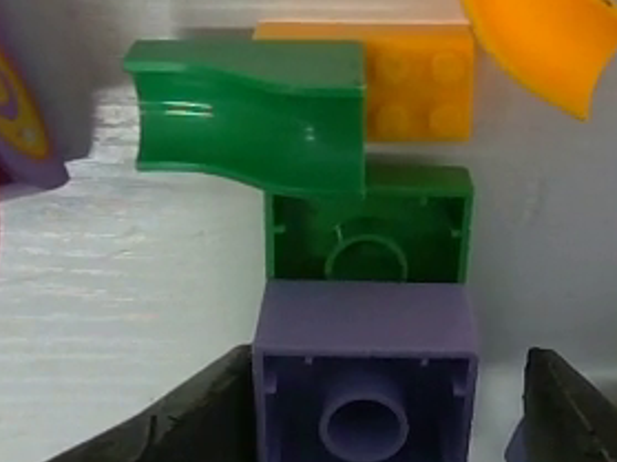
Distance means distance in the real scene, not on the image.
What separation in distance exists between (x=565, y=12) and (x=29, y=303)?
102mm

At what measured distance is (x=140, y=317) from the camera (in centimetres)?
15.7

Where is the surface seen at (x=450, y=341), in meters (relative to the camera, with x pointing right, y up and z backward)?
(0.020, -0.016, -0.122)

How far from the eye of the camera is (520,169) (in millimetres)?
141

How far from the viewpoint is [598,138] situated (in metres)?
0.14

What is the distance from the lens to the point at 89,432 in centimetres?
17.0

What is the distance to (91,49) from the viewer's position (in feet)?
0.45

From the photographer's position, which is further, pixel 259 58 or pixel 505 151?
pixel 505 151

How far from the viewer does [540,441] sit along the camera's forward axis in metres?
0.12

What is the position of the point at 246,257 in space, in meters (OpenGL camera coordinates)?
(-0.010, -0.005, -0.151)

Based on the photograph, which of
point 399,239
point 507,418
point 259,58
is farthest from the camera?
point 507,418

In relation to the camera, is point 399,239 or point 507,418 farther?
point 507,418

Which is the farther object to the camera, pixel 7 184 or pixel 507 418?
pixel 507 418

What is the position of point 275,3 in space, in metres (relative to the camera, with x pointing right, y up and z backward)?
(-0.005, 0.033, -0.131)

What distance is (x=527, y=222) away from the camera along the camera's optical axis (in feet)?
0.47

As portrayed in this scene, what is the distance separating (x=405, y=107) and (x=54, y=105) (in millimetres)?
54

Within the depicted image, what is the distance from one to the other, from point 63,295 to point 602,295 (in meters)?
0.10

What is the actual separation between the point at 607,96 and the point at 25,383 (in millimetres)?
114

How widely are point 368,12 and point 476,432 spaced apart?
8.3cm

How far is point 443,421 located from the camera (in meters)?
0.13

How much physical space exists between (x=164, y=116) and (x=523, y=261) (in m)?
0.07

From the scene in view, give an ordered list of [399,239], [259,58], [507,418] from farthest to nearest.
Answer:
1. [507,418]
2. [399,239]
3. [259,58]

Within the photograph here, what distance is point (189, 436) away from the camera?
0.11 meters
